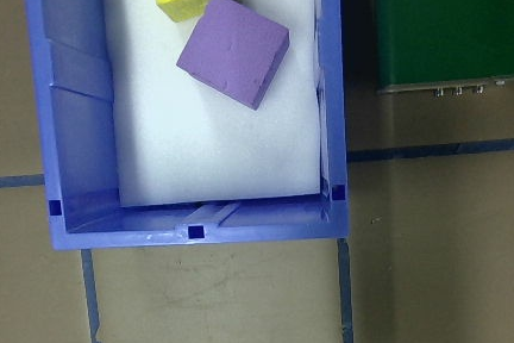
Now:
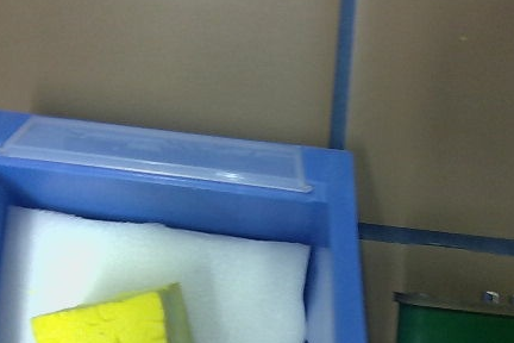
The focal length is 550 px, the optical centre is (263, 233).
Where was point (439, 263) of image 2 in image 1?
out of view
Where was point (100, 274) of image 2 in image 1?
out of view
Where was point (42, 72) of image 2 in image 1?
out of view
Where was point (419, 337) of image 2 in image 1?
out of view
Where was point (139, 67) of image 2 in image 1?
out of view
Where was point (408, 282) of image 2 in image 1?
out of view
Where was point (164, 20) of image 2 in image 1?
out of view
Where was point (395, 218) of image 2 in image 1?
out of view
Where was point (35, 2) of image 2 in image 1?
out of view
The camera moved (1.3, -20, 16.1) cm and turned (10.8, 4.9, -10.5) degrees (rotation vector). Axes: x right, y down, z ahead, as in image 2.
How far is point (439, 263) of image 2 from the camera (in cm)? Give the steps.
Match in image 1: out of view, so can't triangulate
Estimated depth ≈ 33.7 cm
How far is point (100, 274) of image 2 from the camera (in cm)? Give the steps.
Match in image 1: out of view, so can't triangulate
Estimated depth ≈ 30.6 cm
